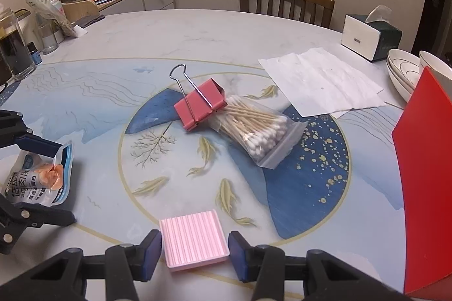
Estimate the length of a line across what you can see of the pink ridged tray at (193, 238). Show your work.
True size ~ 3.6 cm
Opposite edges: (189, 214), (199, 266)
Size in the image = sqrt((199 - 189)**2 + (266 - 214)**2) = 53 px
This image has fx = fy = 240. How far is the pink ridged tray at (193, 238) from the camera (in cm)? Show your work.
Depth = focal length * true size / size in the image = 240 * 3.6 / 53 = 16.3 cm
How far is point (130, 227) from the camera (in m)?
0.196
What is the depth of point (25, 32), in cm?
41.8
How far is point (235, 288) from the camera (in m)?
0.161
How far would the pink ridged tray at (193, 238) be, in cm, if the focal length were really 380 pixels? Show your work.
Depth = focal length * true size / size in the image = 380 * 3.6 / 53 = 25.8 cm
